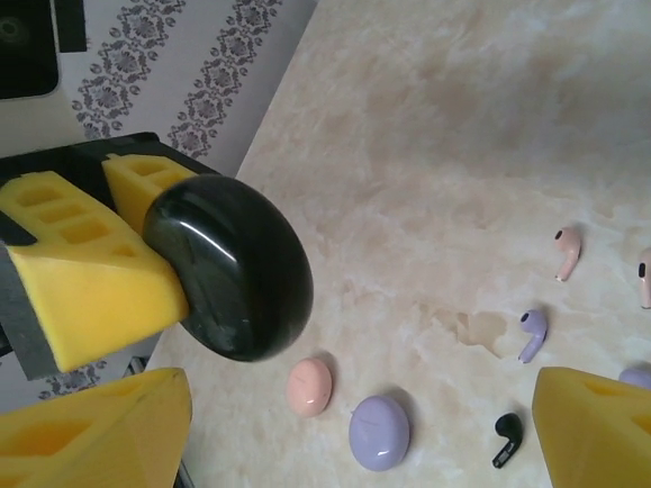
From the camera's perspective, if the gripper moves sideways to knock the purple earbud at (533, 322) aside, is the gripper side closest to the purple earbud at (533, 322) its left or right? right
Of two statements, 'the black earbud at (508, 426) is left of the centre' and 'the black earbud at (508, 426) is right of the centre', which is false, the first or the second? the first
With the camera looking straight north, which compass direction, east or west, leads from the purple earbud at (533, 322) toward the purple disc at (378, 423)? west
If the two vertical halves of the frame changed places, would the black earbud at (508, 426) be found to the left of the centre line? yes
